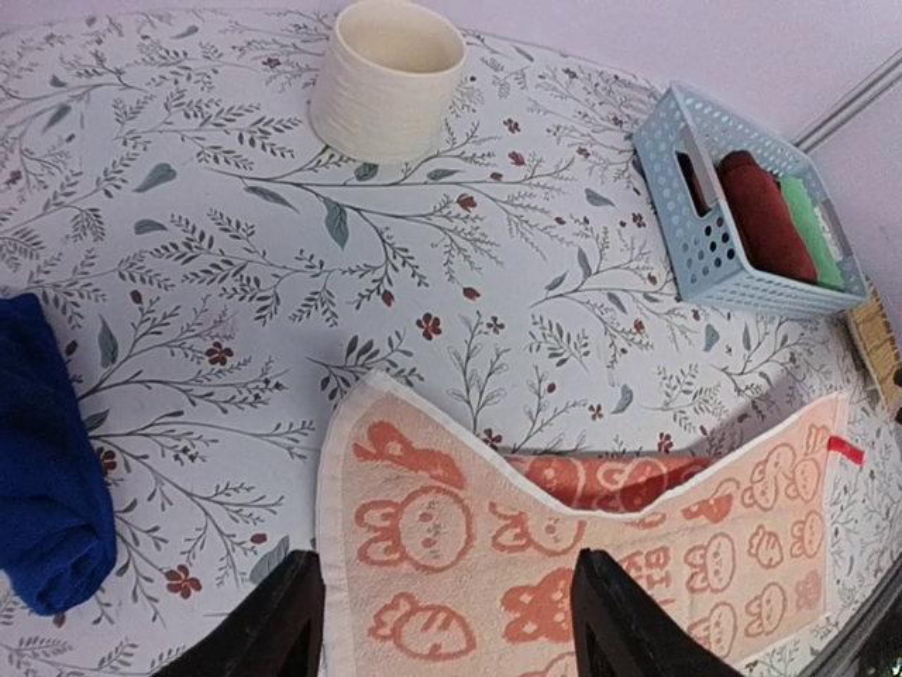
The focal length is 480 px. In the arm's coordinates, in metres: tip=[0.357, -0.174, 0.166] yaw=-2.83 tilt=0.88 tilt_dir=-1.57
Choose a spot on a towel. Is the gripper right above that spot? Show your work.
Towel: pixel (58, 532)
Going straight down, the gripper lands at: (340, 536)
Offset right in the image ~ -0.136 m
Offset up in the image ~ -0.013 m
Image right, in the arm's axes = (cos(yaw), sin(yaw)) = (cos(-2.83), sin(-2.83)) = (-0.952, -0.307)
Image up, in the arm's axes = (-sin(yaw), cos(yaw)) = (0.307, -0.952)
Move = offset right * image right + offset up * image up = -0.136 * (-0.952, -0.307) + (-0.013) * (0.307, -0.952) = (0.125, 0.054) m
New position = tip + move = (0.357, -0.174) + (0.125, 0.054) = (0.482, -0.120) m
Length of the move = sqrt(0.125**2 + 0.054**2) = 0.136 m
Lined up (within 0.02 m)? 0.136 >= 0.02, so no
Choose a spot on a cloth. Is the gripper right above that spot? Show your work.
Cloth: pixel (448, 553)
Going straight down, the gripper lands at: (340, 536)
Offset right in the image ~ 0.061 m
Offset up in the image ~ -0.009 m
Image right, in the arm's axes = (cos(yaw), sin(yaw)) = (cos(-2.83), sin(-2.83)) = (-0.952, -0.307)
Image up, in the arm's axes = (-sin(yaw), cos(yaw)) = (0.307, -0.952)
Move = offset right * image right + offset up * image up = 0.061 * (-0.952, -0.307) + (-0.009) * (0.307, -0.952) = (-0.061, -0.010) m
New position = tip + move = (0.357, -0.174) + (-0.061, -0.010) = (0.296, -0.184) m
Length of the move = sqrt((-0.061)**2 + (-0.010)**2) = 0.062 m
Lined up (within 0.02 m)? 0.062 >= 0.02, so no
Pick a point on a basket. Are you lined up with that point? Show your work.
Basket: pixel (687, 123)
Going straight down, the gripper lands at: (340, 536)
Offset right in the image ~ 0.248 m
Offset up in the image ~ 0.313 m
Image right, in the arm's axes = (cos(yaw), sin(yaw)) = (cos(-2.83), sin(-2.83)) = (-0.952, -0.307)
Image up, in the arm's axes = (-sin(yaw), cos(yaw)) = (0.307, -0.952)
Move = offset right * image right + offset up * image up = 0.248 * (-0.952, -0.307) + 0.313 * (0.307, -0.952) = (-0.140, -0.374) m
New position = tip + move = (0.357, -0.174) + (-0.140, -0.374) = (0.217, -0.548) m
Length of the move = sqrt((-0.140)**2 + (-0.374)**2) = 0.399 m
Lined up (within 0.02 m)? 0.399 >= 0.02, so no
